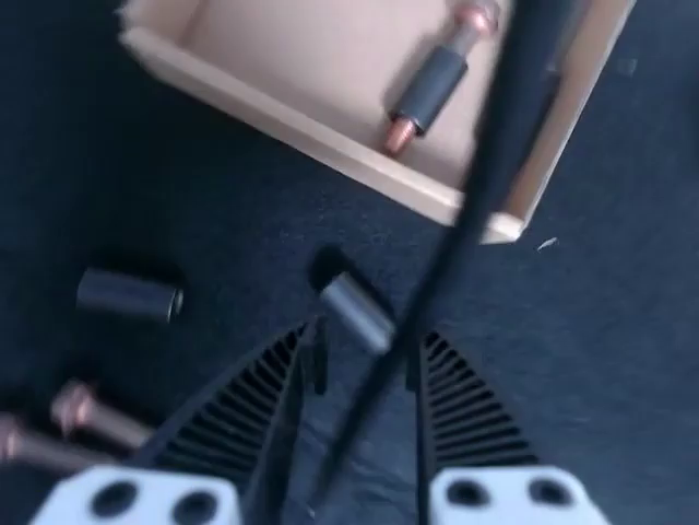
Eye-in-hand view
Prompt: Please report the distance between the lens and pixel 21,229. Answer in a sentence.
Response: Its depth is about 218 millimeters.

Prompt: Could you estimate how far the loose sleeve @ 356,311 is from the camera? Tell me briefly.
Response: 215 millimeters or so.

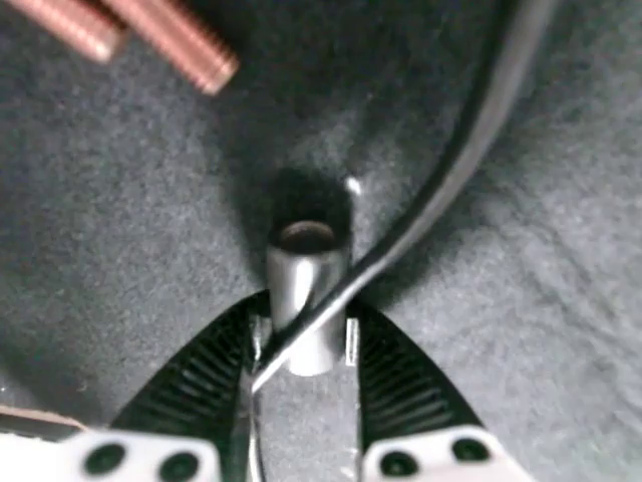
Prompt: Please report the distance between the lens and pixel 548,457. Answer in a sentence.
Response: Its depth is about 163 millimeters.

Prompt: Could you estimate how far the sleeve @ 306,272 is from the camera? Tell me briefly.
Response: 107 millimeters or so.

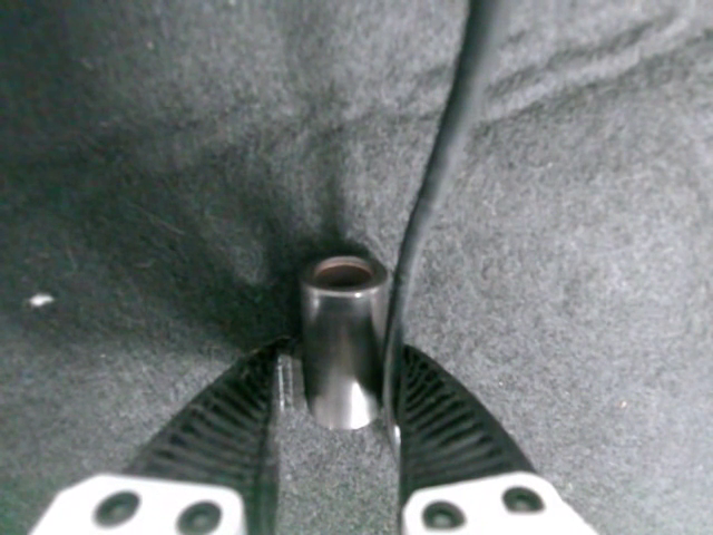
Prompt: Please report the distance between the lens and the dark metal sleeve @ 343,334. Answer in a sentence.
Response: Its depth is about 115 millimeters.

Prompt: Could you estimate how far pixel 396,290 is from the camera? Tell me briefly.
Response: 151 millimeters or so.

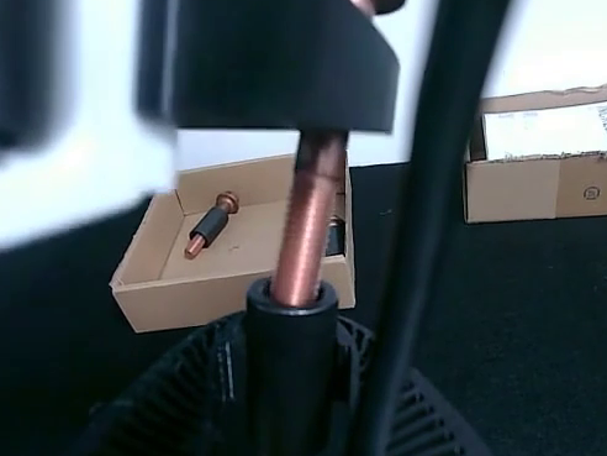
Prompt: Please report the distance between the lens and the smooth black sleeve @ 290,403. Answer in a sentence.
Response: Its depth is about 111 millimeters.

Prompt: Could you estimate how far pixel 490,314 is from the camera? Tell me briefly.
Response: 327 millimeters or so.

